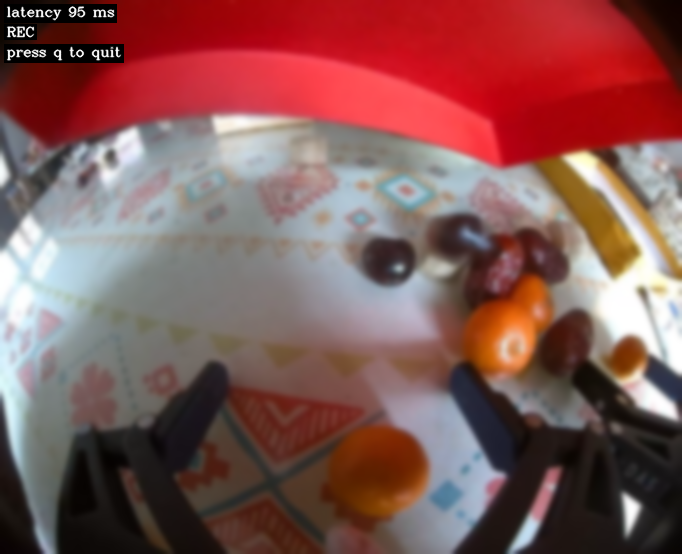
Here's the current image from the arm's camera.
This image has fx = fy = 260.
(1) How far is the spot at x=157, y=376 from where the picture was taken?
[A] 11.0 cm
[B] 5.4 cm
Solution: [A]
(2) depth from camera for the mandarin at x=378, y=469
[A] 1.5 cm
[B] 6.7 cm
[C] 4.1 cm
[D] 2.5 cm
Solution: [B]
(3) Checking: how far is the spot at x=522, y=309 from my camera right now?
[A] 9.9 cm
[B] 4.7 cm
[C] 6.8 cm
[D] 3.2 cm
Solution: [A]
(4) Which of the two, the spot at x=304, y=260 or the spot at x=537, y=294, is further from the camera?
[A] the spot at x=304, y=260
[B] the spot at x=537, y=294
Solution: [A]
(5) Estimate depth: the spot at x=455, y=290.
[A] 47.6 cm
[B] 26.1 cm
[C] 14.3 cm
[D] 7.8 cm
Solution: [C]
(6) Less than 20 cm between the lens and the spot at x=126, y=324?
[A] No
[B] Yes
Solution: [B]
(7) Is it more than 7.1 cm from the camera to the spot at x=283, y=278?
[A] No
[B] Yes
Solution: [B]
